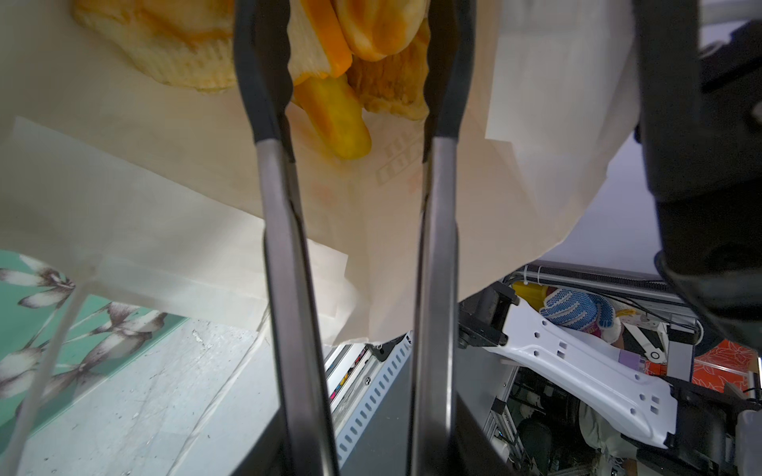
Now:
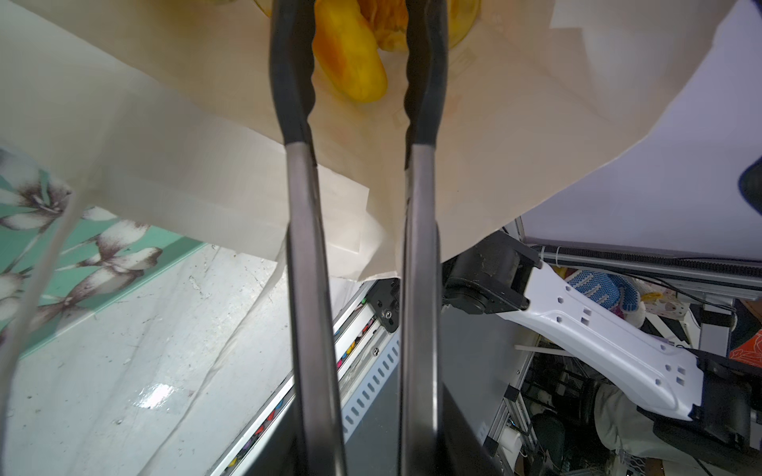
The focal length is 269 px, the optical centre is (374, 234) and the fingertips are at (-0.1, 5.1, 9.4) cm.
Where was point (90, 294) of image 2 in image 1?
[103, 359]
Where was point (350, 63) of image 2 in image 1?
[336, 128]
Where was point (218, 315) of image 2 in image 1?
[219, 363]
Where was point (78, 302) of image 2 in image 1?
[92, 368]
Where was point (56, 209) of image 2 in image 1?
[71, 285]
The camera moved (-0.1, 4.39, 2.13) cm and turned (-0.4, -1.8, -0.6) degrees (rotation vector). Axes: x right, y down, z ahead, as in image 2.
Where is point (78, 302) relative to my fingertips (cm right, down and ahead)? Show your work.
Match in image 1: (92, 368)
Lens distortion: small, but non-square pixels can throw off triangulation
Estimated depth ≈ 17.5 cm
Right of the camera ≈ -19.3 cm
Down from the camera ≈ 4.2 cm
From the fingertips = (right, down, depth) − fingertips = (-19.3, 4.2, 17.5) − (-0.1, 5.1, 9.4) = (-19.2, -0.9, 8.1) cm
Is that point where the fingertips would close? no
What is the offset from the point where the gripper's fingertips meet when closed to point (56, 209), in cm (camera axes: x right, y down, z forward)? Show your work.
Match in image 1: (71, 285)
Lens distortion: small
With the camera's turn undone = (71, 285) rotated by (0.4, 1.8, 0.6) degrees = (89, 278)
Shift in y = 278 − 209 = 69 px
Pixels from centre = 278 − 234 = 44 px
Depth = (focal length × move down − pixels from centre × move ahead) ÷ shift = (269 × 4.39 − 44 × 2.13) ÷ 69 = (1180.91 − 93.72) ÷ 69 = 1087.19 ÷ 69 = 15.8 cm
Right of the camera = (x − centre x) × depth ÷ focal length = (56 − 374) × 15.8 ÷ 269 = -18.7 cm
Down from the camera = (y − centre y) × depth ÷ focal length = (209 − 234) × 15.8 ÷ 269 = -1.5 cm
From the fingertips = (right, down, depth) − fingertips = (-18.7, -1.5, 15.8) − (-0.1, 5.1, 9.4) = (-18.6, -6.6, 6.4) cm
Is that point where the fingertips would close? no
